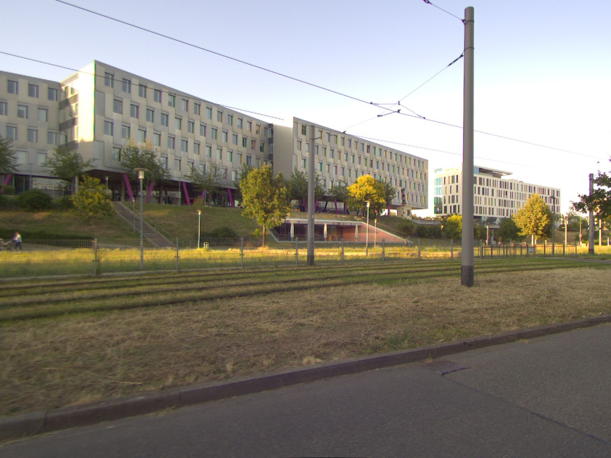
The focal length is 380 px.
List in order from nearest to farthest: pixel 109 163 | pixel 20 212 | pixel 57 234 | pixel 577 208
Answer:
1. pixel 577 208
2. pixel 57 234
3. pixel 20 212
4. pixel 109 163

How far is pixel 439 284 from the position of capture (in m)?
9.97

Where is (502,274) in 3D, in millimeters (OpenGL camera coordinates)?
(6234, -1392, -11518)

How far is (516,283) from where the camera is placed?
10.2m

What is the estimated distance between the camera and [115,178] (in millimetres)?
74513

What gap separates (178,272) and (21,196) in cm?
4585

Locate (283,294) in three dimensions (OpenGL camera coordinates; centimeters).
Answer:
(-45, -136, -817)

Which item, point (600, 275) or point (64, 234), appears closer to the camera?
point (600, 275)

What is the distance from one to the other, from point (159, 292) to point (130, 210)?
167 feet

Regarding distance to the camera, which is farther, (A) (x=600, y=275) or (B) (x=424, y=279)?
(A) (x=600, y=275)

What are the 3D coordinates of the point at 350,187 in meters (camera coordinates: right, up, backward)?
(9.24, 8.03, -75.48)

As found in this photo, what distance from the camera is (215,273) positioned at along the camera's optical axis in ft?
40.7

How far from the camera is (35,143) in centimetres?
6790

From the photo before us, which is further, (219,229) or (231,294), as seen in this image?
(219,229)

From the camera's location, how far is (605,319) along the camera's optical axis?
6627 mm

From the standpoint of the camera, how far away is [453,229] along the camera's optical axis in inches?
3073

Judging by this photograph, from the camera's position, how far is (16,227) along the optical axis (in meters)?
40.8

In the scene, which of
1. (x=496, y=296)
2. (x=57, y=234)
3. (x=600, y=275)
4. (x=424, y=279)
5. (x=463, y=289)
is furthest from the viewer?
(x=57, y=234)

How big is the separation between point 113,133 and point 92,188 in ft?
61.2

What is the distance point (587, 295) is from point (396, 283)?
439 centimetres

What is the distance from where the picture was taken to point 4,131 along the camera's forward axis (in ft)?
216

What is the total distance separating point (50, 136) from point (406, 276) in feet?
273

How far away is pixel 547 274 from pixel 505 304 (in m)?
5.12
